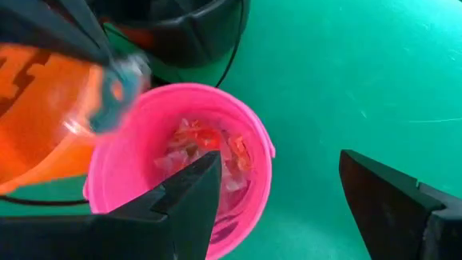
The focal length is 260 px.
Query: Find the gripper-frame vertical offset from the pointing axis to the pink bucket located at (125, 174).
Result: Move the gripper 8.0 cm down.
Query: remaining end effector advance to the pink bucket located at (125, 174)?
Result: 11.1 cm.
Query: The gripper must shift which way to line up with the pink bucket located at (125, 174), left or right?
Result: Left, no doubt.
